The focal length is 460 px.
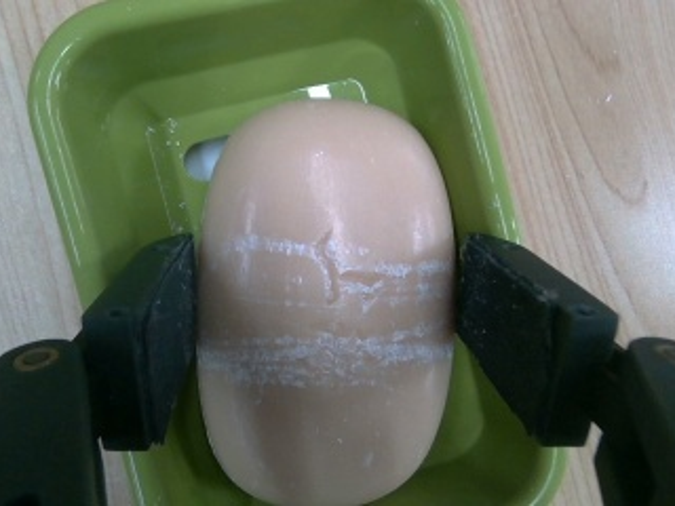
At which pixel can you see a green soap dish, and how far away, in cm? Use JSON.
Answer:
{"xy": [79, 127], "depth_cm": 8.8}

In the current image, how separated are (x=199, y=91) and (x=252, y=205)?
1.97 inches

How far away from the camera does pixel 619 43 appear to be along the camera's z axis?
5.79 inches

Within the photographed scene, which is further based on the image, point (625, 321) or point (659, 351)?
point (625, 321)

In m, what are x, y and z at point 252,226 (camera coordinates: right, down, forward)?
(-0.015, -0.004, 0.077)

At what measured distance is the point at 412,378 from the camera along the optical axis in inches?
3.30

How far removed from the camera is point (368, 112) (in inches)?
3.34

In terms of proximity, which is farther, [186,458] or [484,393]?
[484,393]

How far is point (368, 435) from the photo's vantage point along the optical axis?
8.2 centimetres

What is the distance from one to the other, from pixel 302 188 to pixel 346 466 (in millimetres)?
50

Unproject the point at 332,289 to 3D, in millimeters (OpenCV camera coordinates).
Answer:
(-1, 6, 77)

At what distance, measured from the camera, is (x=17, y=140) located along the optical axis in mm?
115

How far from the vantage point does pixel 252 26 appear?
0.099 meters

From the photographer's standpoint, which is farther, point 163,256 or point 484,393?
point 484,393

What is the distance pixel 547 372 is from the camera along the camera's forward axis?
7.3cm

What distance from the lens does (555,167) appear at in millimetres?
142

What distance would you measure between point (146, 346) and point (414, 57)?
0.286ft
